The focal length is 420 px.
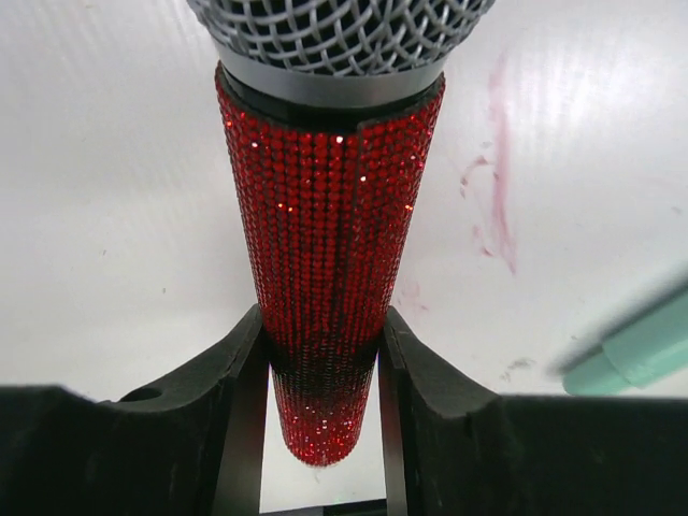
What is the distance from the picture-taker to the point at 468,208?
0.198 m

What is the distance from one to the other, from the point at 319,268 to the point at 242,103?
0.035 metres

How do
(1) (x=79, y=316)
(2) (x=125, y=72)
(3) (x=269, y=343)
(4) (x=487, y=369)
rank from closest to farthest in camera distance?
(3) (x=269, y=343)
(2) (x=125, y=72)
(1) (x=79, y=316)
(4) (x=487, y=369)

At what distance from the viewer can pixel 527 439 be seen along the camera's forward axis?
0.031 meters

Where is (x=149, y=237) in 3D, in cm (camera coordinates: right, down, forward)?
(-9.5, -1.3, 20.1)

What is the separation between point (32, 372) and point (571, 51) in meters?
0.335

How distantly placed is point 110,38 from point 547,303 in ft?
0.797

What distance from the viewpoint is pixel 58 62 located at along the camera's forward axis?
0.501 ft

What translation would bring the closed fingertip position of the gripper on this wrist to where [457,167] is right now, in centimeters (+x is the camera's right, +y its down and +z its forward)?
(5.5, -6.1, 3.6)

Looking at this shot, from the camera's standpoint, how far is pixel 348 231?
0.262 ft

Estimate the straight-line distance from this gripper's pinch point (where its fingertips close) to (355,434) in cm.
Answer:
5.4

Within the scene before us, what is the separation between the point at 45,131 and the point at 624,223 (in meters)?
0.264

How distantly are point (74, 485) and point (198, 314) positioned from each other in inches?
7.98

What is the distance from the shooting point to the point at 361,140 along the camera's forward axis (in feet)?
0.216

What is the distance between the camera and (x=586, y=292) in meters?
0.236

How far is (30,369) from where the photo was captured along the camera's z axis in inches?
10.20

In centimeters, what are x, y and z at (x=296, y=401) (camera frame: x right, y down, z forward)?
(-1.7, 4.6, 14.0)

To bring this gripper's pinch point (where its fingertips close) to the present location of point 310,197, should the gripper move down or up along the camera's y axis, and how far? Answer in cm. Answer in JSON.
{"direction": "up", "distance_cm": 3.0}

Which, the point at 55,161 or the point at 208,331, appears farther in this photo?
the point at 208,331

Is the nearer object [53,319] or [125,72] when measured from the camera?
[125,72]

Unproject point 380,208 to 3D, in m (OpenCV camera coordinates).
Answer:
(0.006, -0.010, 0.078)

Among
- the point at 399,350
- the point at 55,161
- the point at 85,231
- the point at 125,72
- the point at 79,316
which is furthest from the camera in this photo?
the point at 79,316

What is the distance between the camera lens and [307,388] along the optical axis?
0.130 metres

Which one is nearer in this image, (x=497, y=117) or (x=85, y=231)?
(x=497, y=117)

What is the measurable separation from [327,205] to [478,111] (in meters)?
0.122

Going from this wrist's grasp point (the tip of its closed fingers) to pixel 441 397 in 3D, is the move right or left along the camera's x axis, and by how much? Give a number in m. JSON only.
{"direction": "right", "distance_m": 0.022}

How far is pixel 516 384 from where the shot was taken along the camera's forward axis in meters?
0.288
